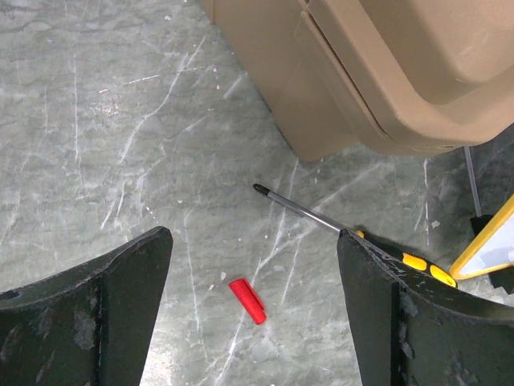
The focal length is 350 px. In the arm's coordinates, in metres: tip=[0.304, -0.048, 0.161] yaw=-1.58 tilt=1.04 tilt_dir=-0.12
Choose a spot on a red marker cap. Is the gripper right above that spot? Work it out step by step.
Red marker cap: pixel (241, 287)
Going straight down, the gripper lands at: (227, 239)
Offset right in the image ≈ 0.011 m
Offset up in the image ≈ -0.039 m
Image right, in the arm's axes = (cos(yaw), sin(yaw)) = (cos(-1.58), sin(-1.58)) = (-0.009, -1.000)
Image up, in the arm's axes = (-sin(yaw), cos(yaw)) = (1.000, -0.009)
Move = offset right × image right + offset up × image up = 0.011 × (-0.009, -1.000) + (-0.039) × (1.000, -0.009) = (-0.039, -0.011) m
New position = tip + move = (0.304, -0.048) + (-0.039, -0.011) = (0.265, -0.059) m
Length of the move = √((-0.039)² + (-0.011)²) = 0.041 m
Lined up (within 0.02 m)? 0.041 ≥ 0.02, so no
